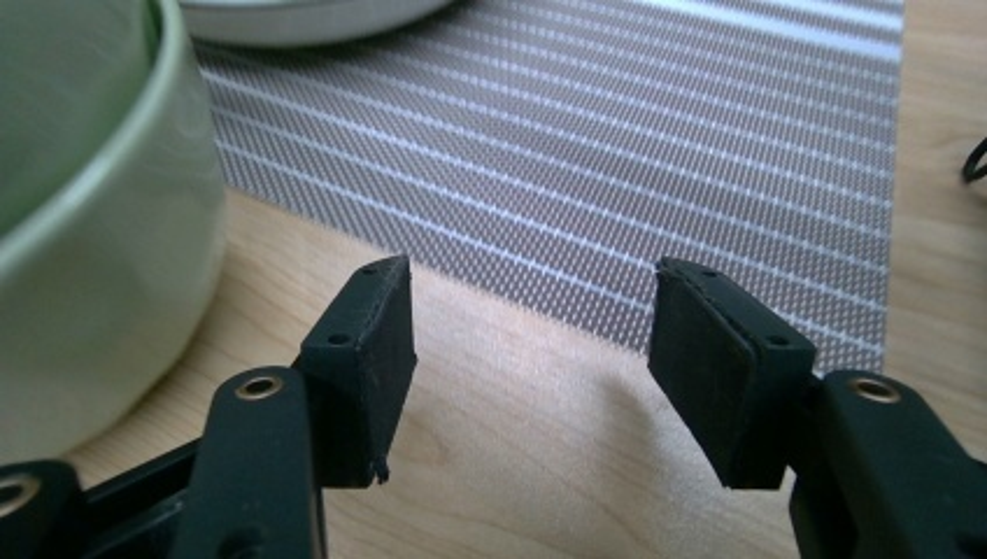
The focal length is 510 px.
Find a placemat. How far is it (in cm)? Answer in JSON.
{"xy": [543, 143], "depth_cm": 16.0}
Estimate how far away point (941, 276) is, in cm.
13.2
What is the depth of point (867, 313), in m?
0.126
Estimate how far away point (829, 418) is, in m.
0.061
